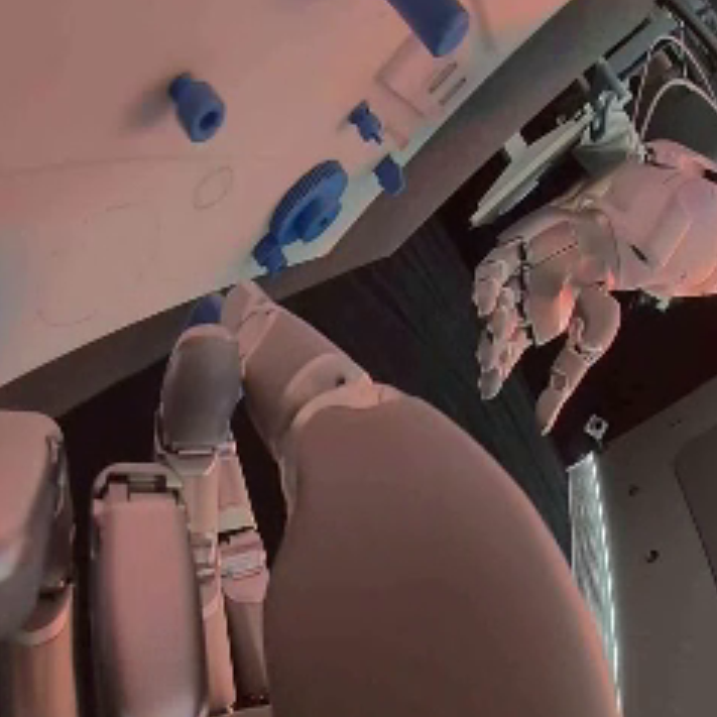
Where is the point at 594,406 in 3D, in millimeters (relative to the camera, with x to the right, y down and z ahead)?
(1747, 215, 2782)

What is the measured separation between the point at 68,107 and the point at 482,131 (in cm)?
51.1

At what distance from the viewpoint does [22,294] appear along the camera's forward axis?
12.4 centimetres

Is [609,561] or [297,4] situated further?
[609,561]

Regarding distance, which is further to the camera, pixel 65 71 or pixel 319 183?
pixel 319 183

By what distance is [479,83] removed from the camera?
1.026 feet

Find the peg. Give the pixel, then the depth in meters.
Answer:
(201, 107), 0.103 meters

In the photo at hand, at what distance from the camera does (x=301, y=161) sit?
0.234 m

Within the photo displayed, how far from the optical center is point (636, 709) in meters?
1.148

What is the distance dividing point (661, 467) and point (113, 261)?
284.0cm

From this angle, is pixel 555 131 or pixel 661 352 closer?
pixel 555 131

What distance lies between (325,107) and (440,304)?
1853 mm

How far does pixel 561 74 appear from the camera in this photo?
507 mm

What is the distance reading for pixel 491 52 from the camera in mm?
281

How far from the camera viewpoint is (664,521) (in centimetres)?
180.3

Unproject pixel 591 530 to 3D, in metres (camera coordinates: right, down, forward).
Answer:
(1.410, 0.746, 2.142)

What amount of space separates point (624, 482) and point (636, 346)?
79.9cm

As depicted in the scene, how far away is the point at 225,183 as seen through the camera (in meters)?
0.191
